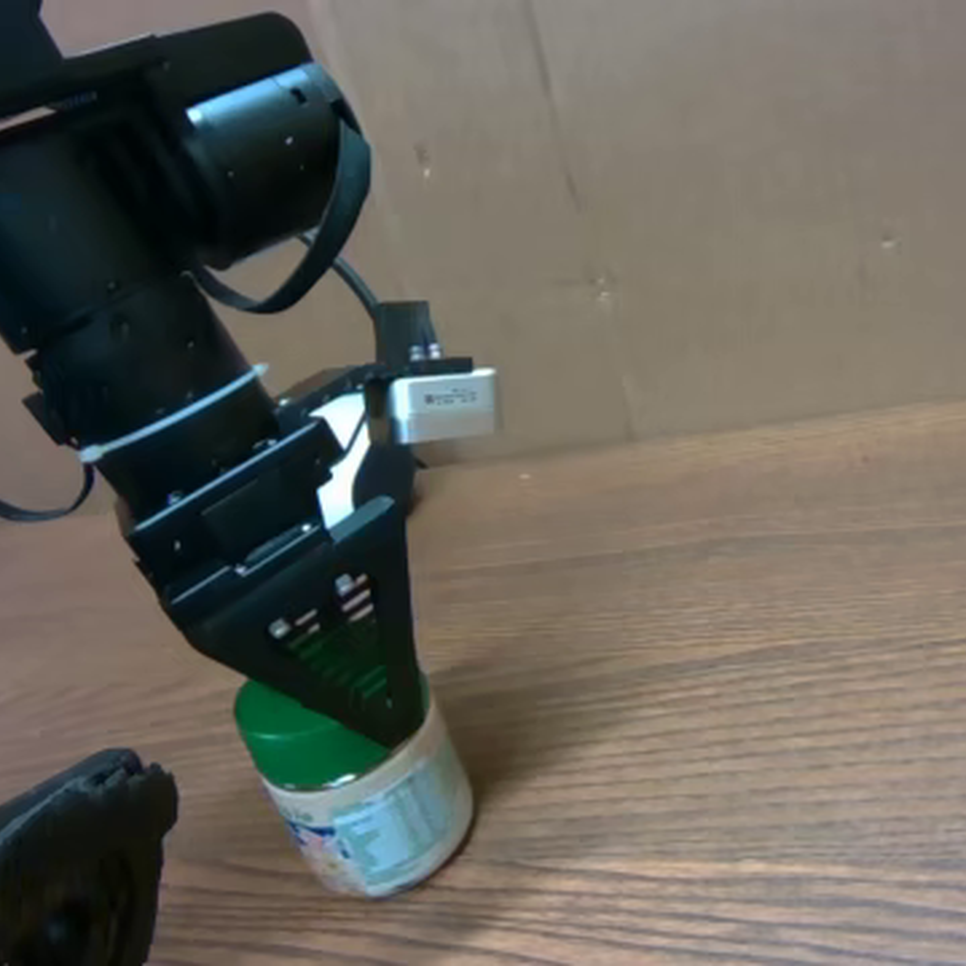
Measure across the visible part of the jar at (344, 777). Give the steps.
Real size ≈ 6.4 cm
Opposite edges: (277, 807), (449, 733)
Size in the image = √((449 - 277)² + (807 - 733)²) = 187 px
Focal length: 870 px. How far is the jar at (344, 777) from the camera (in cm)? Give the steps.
Distance = focal length · real size / size in the image = 870 · 6.4 / 187 = 29.8 cm
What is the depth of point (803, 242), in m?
0.57
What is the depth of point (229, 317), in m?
0.69
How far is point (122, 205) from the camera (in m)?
0.25
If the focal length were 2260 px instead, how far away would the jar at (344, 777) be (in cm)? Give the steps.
Distance = focal length · real size / size in the image = 2260 · 6.4 / 187 = 77.3 cm
